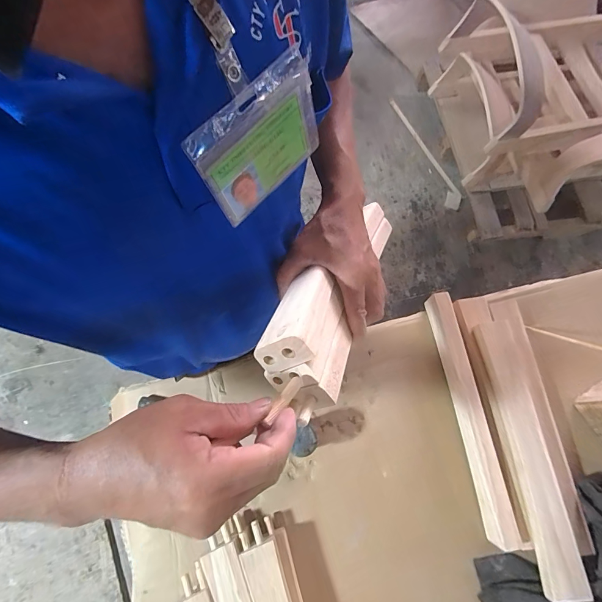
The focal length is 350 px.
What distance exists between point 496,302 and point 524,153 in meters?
1.016

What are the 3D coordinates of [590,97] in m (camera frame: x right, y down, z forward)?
(1.102, -0.776, 1.336)

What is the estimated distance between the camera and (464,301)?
60.4 centimetres

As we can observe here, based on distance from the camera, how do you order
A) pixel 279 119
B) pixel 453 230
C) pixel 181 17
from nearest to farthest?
pixel 181 17 < pixel 279 119 < pixel 453 230

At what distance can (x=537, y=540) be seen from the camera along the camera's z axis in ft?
1.562

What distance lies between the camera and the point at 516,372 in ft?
1.778

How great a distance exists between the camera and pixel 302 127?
0.866ft

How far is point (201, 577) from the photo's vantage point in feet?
1.526

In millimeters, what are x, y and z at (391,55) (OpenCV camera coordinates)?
(492, -1340, 1916)

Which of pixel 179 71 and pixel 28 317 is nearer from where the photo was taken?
pixel 179 71

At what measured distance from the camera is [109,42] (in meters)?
0.167

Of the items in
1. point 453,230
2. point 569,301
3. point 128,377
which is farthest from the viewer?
point 453,230

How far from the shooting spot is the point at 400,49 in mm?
1936

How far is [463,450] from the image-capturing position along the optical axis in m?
0.549

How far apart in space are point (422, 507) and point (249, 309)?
0.414m

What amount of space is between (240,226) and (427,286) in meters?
1.370

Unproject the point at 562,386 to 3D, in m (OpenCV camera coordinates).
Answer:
(0.441, 0.144, 0.591)

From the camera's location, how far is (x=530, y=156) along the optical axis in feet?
4.265

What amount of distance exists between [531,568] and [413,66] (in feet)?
7.162

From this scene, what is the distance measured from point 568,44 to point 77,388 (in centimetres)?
241.7

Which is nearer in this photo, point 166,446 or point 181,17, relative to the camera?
point 181,17

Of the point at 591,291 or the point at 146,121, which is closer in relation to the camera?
the point at 146,121

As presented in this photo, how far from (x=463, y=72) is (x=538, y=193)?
2.295 feet
